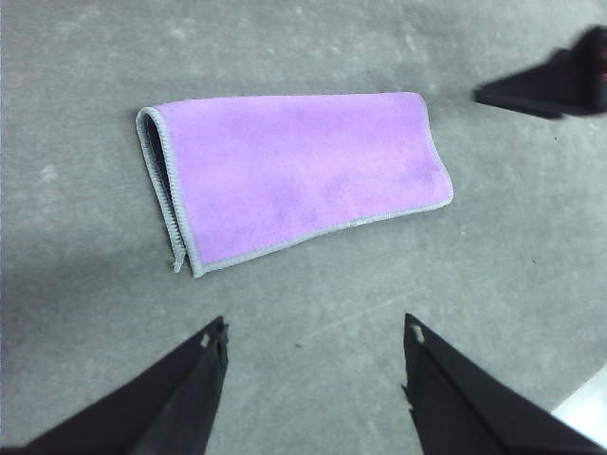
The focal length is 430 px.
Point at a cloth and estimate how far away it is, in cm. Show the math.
Position in the image: (256, 175)
Edge pixels: (278, 96), (315, 235)
Apparent span = √((315 − 278)² + (235 − 96)²) = 144 px
Actual span ≈ 11.3 cm
Distance = focal length × actual span / apparent span = 430 × 11.3 / 144 = 33.7 cm
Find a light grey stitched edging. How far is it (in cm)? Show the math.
Position in the image: (169, 196)
Edge pixels: (146, 107), (184, 255)
Apparent span = √((184 − 146)² + (255 − 107)²) = 153 px
Actual span ≈ 9.6 cm
Distance = focal length × actual span / apparent span = 430 × 9.6 / 153 = 27.0 cm
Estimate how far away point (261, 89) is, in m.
0.350
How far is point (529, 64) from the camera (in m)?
0.573
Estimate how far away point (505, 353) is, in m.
0.393
